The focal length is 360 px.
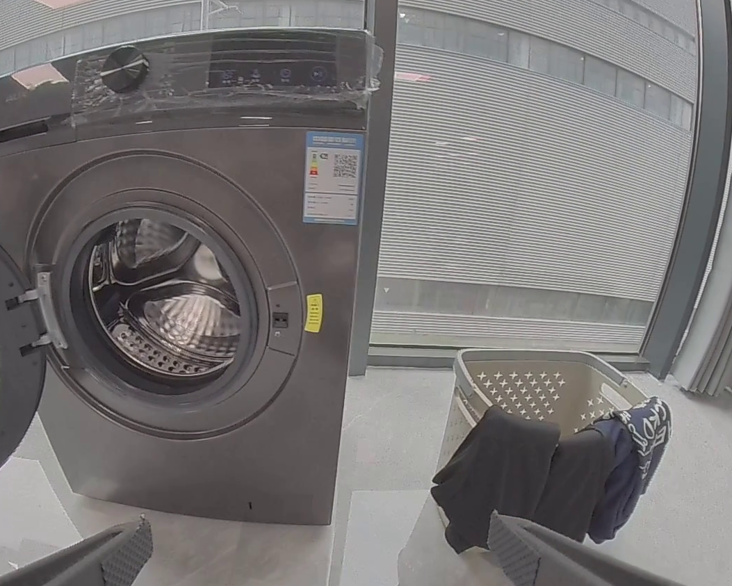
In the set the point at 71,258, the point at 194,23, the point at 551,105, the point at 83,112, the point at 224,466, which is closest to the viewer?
the point at 83,112

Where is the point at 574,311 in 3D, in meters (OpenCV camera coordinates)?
(0.904, 0.061, 1.481)

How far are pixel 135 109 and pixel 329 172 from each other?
252 mm

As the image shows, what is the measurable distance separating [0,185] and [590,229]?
174.5 cm

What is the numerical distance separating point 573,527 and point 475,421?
270mm

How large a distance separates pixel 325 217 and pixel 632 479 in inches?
25.82

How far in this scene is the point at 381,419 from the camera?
1.033 meters

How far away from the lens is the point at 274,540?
0.597 meters

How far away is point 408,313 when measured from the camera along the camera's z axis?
137.5 cm

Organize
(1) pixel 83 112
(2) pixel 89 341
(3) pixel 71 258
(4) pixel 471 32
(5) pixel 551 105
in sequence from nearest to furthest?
(1) pixel 83 112 → (3) pixel 71 258 → (2) pixel 89 341 → (4) pixel 471 32 → (5) pixel 551 105

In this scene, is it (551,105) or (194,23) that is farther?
(551,105)

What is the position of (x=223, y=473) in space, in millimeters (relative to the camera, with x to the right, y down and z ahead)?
(-251, 322, 562)

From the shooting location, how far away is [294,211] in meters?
0.438

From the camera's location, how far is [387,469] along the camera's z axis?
0.836 metres

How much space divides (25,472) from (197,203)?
84.8 cm

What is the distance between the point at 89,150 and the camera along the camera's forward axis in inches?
14.81

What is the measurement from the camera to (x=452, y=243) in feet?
4.290

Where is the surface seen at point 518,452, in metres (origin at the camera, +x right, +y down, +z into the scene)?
(0.227, 0.223, 0.480)

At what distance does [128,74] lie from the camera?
1.133 feet

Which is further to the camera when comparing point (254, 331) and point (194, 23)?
point (194, 23)

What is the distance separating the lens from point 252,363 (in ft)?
1.650

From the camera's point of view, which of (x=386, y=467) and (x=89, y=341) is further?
(x=386, y=467)

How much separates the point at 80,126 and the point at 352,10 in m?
0.984
